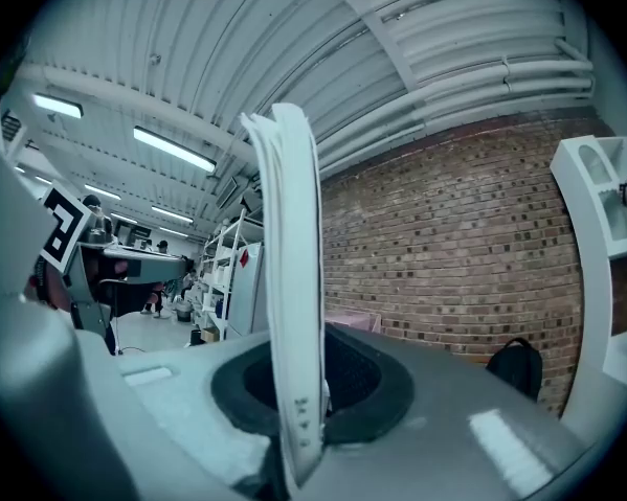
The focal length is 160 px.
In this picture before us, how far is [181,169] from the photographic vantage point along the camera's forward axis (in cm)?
231.9

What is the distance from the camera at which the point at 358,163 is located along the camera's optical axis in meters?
1.589

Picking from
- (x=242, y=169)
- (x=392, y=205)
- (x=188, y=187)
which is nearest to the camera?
(x=392, y=205)

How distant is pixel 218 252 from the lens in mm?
2380

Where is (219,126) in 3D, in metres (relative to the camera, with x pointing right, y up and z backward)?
(-1.195, 1.557, -1.512)

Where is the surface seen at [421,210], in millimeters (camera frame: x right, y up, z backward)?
(814, 297, -1041)

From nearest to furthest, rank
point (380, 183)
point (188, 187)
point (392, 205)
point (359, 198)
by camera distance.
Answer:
1. point (392, 205)
2. point (380, 183)
3. point (359, 198)
4. point (188, 187)

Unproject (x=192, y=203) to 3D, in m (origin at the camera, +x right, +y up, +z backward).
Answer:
(-3.211, 1.222, -3.518)

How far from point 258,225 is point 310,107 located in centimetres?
150.0

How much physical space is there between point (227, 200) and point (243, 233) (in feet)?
4.212

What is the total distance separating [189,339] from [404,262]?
3.232 m

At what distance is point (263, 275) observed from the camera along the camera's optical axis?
4.508ft

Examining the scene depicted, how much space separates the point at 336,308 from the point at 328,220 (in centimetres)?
91.7

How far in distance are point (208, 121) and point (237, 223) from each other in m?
1.371

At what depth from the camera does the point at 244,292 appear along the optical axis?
4.612ft

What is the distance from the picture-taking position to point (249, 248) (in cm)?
150.5

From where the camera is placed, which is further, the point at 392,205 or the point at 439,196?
the point at 392,205

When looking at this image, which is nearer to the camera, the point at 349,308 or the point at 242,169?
the point at 349,308

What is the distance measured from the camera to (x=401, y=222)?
3.742 ft

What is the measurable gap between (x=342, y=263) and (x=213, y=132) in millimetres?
2162

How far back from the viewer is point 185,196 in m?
3.159

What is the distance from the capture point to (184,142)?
66.15 inches

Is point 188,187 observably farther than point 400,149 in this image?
Yes
